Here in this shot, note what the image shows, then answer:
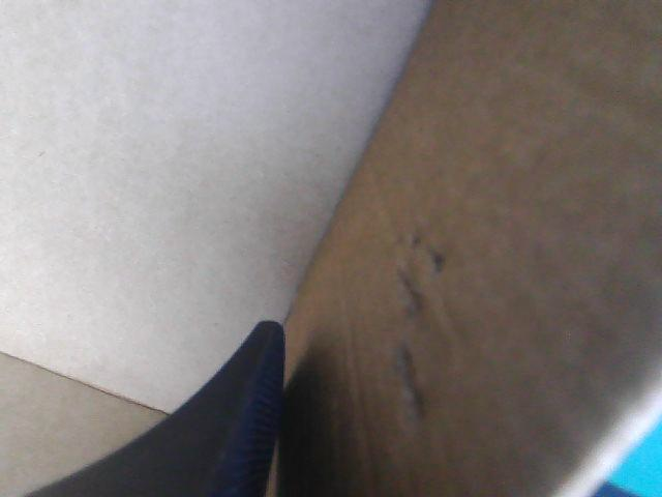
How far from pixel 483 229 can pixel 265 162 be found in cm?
9.5

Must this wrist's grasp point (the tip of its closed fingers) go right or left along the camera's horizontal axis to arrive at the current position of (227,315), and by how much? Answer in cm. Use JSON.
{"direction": "left", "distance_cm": 3.5}

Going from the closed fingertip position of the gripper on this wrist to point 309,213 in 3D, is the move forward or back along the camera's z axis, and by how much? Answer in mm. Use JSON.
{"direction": "forward", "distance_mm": 34}

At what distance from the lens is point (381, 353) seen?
0.08 m

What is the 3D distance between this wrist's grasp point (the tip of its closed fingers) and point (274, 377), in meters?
0.02

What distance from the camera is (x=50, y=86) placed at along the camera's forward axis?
14.8 cm

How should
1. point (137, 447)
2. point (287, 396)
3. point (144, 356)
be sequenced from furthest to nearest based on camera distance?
point (144, 356), point (287, 396), point (137, 447)

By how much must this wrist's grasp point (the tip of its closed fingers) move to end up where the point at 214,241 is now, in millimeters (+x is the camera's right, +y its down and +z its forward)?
(-38, -27, 39)

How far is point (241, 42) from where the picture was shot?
0.14 metres

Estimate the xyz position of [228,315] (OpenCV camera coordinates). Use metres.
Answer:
(-0.034, 0.030, 0.170)

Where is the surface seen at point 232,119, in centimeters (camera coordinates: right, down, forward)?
(-2.8, -3.0, 14.8)

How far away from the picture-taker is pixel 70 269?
6.60 inches

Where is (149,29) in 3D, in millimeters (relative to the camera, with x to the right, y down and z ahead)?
(-49, -53, 140)

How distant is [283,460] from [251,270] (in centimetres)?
6.6

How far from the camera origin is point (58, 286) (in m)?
0.17

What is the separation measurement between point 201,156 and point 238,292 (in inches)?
1.79

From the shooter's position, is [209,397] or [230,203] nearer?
[209,397]

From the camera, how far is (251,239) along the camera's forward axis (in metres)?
0.16

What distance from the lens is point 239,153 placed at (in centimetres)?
15.1

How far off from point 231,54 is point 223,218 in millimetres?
49

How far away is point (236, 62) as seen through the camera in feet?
0.47

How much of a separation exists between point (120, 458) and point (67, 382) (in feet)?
0.45

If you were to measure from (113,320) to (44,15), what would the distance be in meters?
0.10

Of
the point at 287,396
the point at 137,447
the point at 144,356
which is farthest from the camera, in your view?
the point at 144,356

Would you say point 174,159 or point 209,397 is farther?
point 174,159

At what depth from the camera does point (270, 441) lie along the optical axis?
10.3cm
